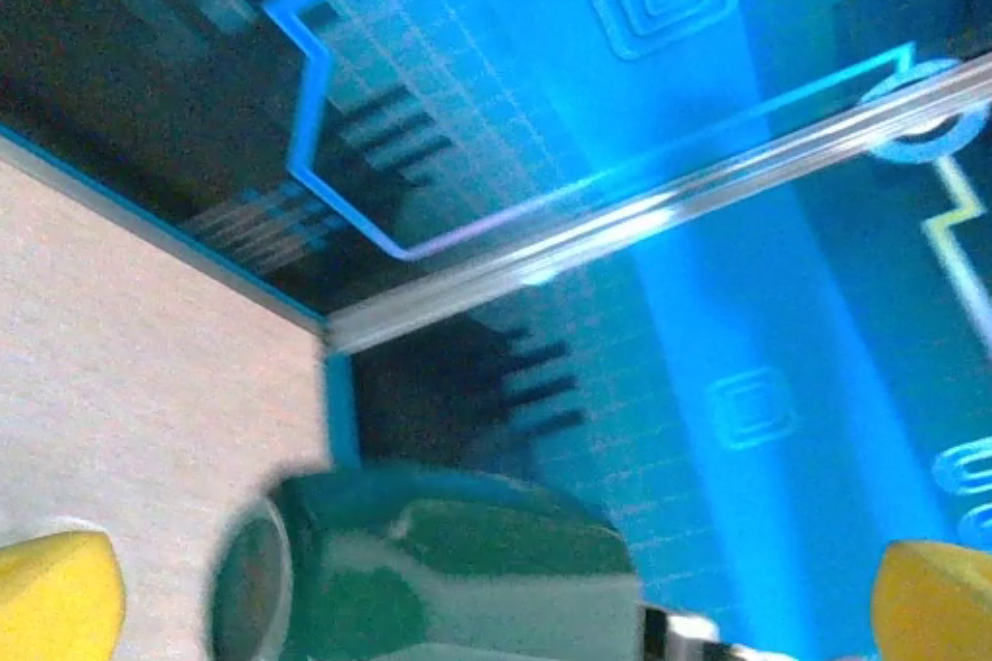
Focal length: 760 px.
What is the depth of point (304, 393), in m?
0.897
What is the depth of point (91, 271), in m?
0.665
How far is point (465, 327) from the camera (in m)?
0.963
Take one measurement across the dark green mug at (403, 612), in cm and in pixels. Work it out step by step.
Physical size ~ 12.3 cm
Endpoints: (209, 612), (641, 612)
Apparent size = 641 - 209 = 432 px
